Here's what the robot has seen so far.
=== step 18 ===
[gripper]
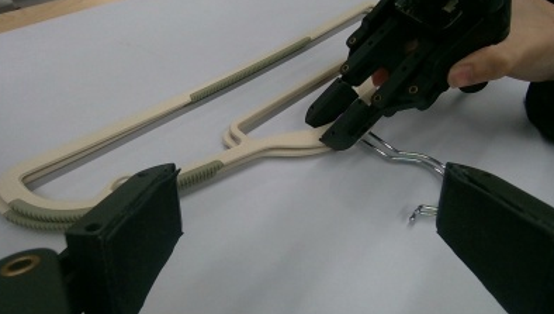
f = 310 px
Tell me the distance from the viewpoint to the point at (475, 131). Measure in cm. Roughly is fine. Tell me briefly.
25cm or so.
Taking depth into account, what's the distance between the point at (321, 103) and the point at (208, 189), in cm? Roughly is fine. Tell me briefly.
Estimated: 10cm.
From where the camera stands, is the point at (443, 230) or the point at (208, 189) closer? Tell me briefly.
Should be the point at (443, 230).
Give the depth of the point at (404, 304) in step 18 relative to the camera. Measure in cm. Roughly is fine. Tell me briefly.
Around 16cm.
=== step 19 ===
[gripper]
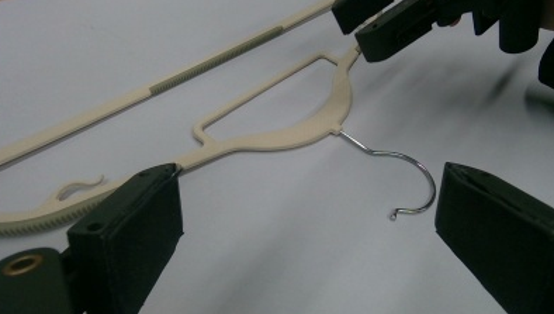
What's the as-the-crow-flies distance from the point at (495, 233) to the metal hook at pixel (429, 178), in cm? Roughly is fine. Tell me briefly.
Roughly 14cm in a straight line.
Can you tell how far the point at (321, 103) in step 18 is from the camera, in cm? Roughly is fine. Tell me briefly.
Around 23cm.
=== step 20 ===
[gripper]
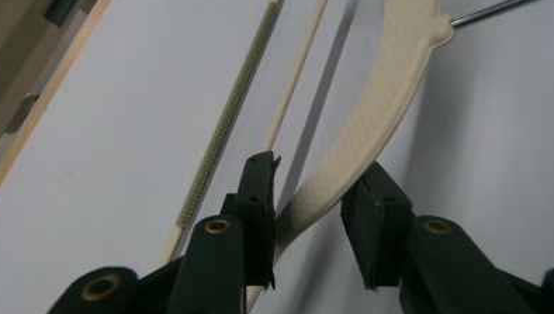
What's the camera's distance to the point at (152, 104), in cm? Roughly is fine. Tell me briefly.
22cm or so.
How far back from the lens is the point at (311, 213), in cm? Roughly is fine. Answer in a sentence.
That's 8cm.
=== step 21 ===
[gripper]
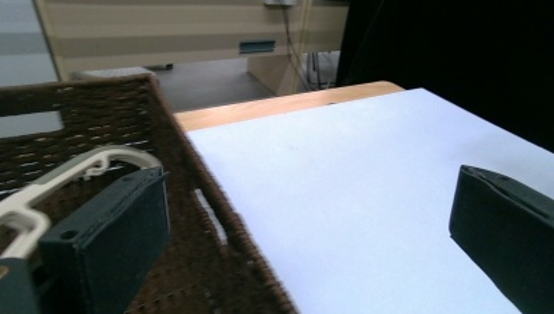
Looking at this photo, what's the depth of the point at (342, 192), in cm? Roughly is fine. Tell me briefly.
39cm, roughly.
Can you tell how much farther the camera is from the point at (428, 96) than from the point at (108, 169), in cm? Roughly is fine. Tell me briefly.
By about 34cm.
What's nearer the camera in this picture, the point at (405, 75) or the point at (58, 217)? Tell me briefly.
The point at (58, 217).
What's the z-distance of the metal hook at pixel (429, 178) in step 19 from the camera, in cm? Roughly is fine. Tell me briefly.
Maybe 20cm.
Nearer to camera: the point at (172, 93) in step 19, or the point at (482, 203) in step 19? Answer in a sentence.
It's the point at (482, 203) in step 19.
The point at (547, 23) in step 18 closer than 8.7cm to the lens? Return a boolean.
False
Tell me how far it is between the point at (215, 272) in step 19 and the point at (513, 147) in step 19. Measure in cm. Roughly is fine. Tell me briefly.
Straight line: 23cm.
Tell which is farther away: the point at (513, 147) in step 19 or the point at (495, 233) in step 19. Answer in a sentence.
It's the point at (513, 147) in step 19.
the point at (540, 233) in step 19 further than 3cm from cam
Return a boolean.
True
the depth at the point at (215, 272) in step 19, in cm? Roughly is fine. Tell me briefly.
About 15cm.
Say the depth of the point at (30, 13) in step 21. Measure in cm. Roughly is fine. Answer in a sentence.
I'd estimate 105cm.
